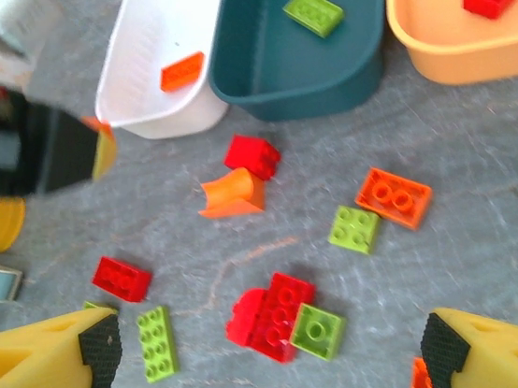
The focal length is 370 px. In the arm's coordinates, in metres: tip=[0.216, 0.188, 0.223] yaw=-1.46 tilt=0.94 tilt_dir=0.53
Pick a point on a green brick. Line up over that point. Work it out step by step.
Green brick: pixel (318, 330)
Where the gripper would land: (408, 329)
Gap right in the picture ≈ -0.062 m
Gap up in the picture ≈ 0.000 m
Picture right, in the arm's axes = (cos(yaw), sin(yaw)) = (cos(-1.46), sin(-1.46)) = (0.111, -0.994)
Picture up, in the arm's axes = (-sin(yaw), cos(yaw)) = (0.994, 0.111)
Move = gap right * picture right + gap up * picture up = -0.062 * (0.111, -0.994) + 0.000 * (0.994, 0.111) = (-0.007, 0.062) m
Target = tip + move = (0.216, 0.188) + (-0.007, 0.062) = (0.209, 0.250) m
Length of the move = sqrt((-0.007)^2 + 0.062^2) = 0.062 m
Lined up before the move (within 0.02 m)? 0.062 >= 0.02, so no
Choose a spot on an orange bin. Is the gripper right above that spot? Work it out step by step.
Orange bin: pixel (501, 45)
Where the gripper would land: (408, 329)
Gap right in the picture ≈ 0.091 m
Gap up in the picture ≈ 0.171 m
Picture right, in the arm's axes = (cos(yaw), sin(yaw)) = (cos(-1.46), sin(-1.46)) = (0.111, -0.994)
Picture up, in the arm's axes = (-sin(yaw), cos(yaw)) = (0.994, 0.111)
Move = gap right * picture right + gap up * picture up = 0.091 * (0.111, -0.994) + 0.171 * (0.994, 0.111) = (0.180, -0.071) m
Target = tip + move = (0.216, 0.188) + (0.180, -0.071) = (0.396, 0.117) m
Length of the move = sqrt(0.180^2 + (-0.071)^2) = 0.193 m
Lined up (within 0.02 m)? 0.193 >= 0.02, so no
